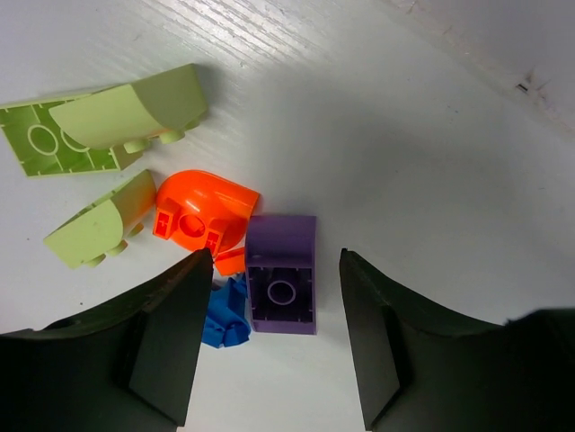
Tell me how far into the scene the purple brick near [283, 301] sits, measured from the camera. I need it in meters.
Roughly 0.162 meters.
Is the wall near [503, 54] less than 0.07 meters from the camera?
Nope.
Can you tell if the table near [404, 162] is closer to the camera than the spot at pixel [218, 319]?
Yep.
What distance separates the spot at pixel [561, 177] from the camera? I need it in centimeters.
Roughly 14.3 centimeters.
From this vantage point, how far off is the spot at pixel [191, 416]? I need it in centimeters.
Roughly 27.2 centimeters.
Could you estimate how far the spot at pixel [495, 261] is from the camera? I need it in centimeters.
Roughly 16.7 centimeters.
